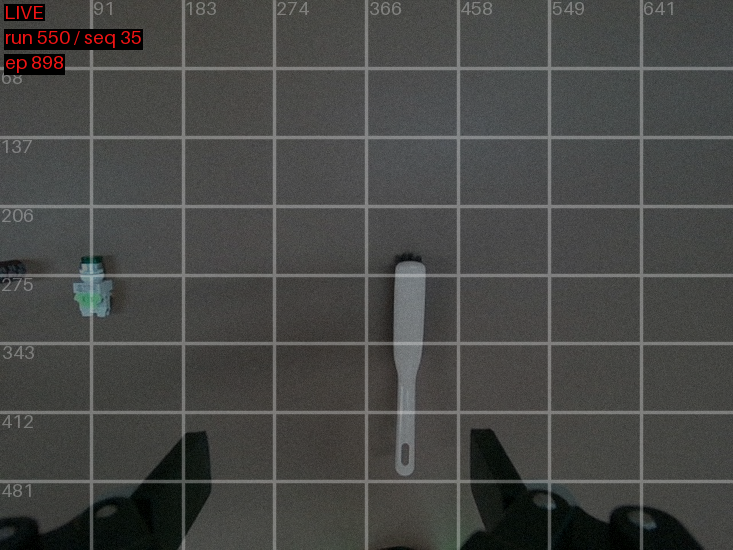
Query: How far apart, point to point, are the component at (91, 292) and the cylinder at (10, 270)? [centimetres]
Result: 11 cm
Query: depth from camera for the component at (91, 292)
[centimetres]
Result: 60 cm
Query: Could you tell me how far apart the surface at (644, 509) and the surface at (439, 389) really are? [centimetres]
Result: 53 cm
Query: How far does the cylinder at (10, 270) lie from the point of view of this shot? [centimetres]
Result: 59 cm
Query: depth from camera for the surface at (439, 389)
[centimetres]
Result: 64 cm
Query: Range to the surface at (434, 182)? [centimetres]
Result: 58 cm
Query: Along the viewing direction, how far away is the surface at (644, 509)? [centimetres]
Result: 11 cm
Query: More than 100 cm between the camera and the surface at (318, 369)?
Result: no
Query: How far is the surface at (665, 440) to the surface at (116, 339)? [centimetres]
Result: 81 cm
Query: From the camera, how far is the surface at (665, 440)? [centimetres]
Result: 64 cm
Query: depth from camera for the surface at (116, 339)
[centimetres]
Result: 63 cm
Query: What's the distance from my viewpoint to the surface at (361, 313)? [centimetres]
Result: 62 cm
